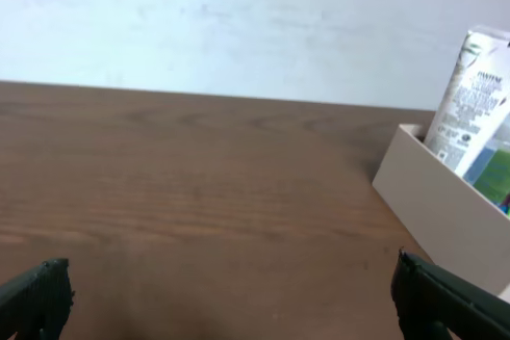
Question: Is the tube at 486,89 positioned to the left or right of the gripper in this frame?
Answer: Right.

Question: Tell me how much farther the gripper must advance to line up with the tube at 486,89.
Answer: Roughly 25.1 centimeters.

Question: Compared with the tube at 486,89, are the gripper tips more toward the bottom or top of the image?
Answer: Bottom.

